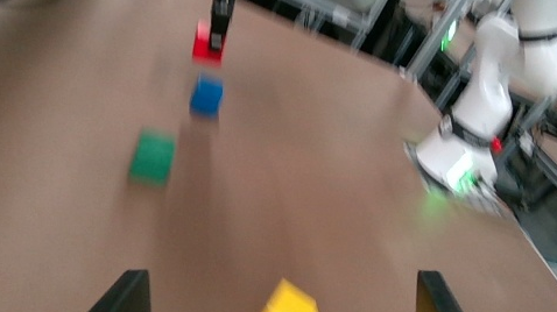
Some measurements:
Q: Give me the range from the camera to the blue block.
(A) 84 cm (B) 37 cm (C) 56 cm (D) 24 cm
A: (A)
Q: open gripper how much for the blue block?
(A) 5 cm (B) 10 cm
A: (A)
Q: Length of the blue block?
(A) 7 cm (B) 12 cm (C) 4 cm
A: (A)
